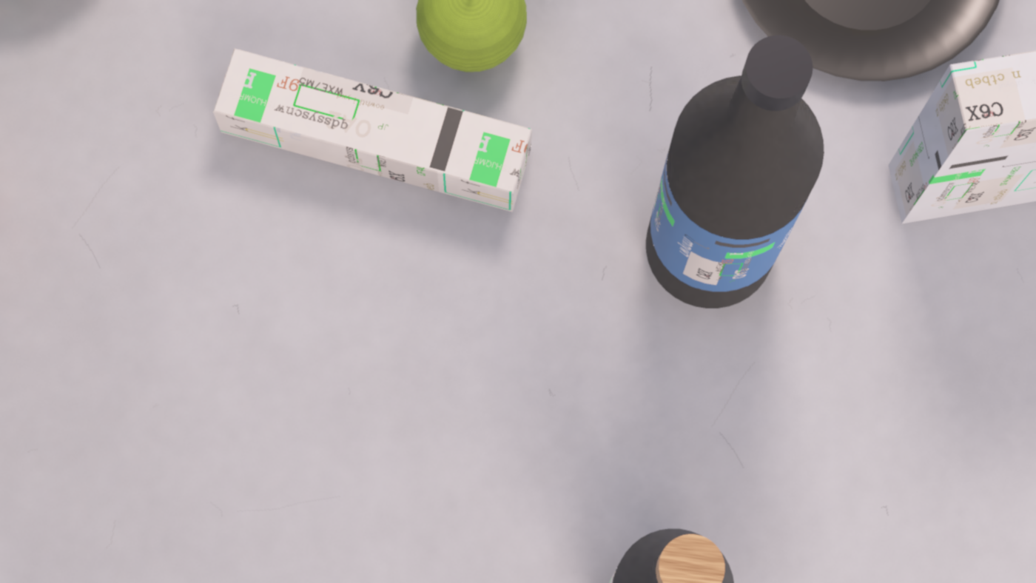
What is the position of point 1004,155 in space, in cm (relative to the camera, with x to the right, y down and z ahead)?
(26.1, -7.3, 111.0)

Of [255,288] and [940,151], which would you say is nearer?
[940,151]

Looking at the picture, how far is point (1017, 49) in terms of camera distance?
49.02 inches

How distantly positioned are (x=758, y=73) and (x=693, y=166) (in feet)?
0.342

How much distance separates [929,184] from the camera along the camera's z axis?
3.742 feet

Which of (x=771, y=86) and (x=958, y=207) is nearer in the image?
(x=771, y=86)

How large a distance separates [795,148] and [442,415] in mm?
297

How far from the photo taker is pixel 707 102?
1.011 meters

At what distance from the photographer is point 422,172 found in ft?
3.902

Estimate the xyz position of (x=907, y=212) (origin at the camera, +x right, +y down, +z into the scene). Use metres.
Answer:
(0.226, -0.046, 1.199)

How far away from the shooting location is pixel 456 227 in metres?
1.214

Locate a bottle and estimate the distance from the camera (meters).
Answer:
(736, 178), 1.001 meters

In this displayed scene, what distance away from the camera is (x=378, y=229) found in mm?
1213

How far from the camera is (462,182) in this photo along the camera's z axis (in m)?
1.185

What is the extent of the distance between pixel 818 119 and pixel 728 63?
6.3 centimetres

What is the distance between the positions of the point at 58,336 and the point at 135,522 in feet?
0.390

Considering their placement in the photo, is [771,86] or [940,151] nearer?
[771,86]

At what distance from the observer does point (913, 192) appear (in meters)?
1.177
